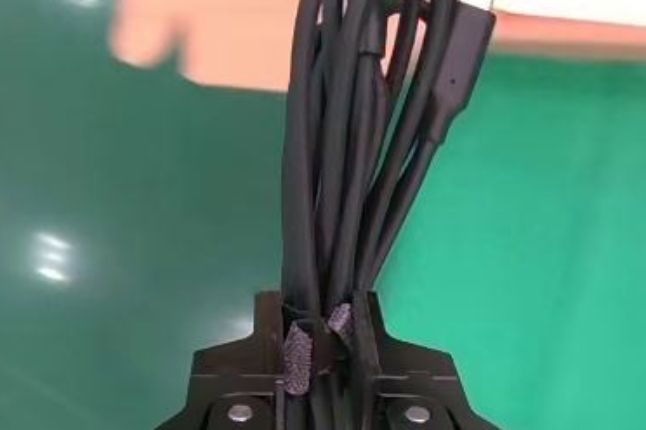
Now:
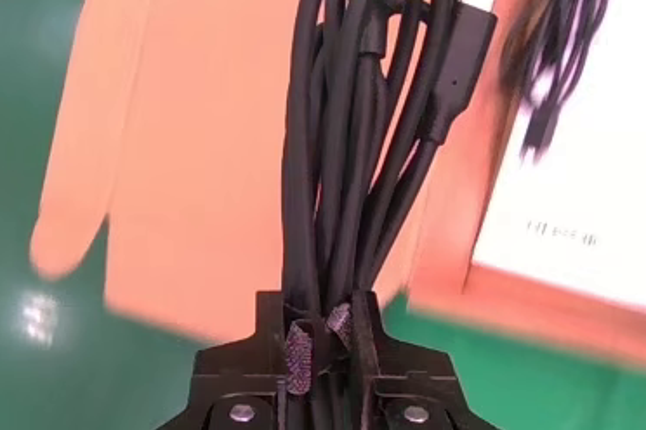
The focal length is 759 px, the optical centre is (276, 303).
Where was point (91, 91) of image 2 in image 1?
out of view
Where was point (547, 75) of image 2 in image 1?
out of view
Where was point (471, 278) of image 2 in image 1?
out of view
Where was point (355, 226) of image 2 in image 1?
on the gripper
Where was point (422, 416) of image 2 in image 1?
on the gripper
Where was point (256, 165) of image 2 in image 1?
out of view
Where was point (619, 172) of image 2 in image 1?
out of view
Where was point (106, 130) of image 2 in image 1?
out of view
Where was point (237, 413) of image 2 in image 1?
on the gripper
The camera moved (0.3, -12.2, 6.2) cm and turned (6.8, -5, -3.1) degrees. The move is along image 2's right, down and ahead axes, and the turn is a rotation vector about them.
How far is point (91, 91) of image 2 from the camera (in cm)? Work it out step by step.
In image 1: out of view, so can't triangulate
Depth by eye ≈ 39.2 cm
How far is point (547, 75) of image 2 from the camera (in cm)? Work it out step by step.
In image 1: out of view, so can't triangulate
Depth by eye ≈ 31.0 cm
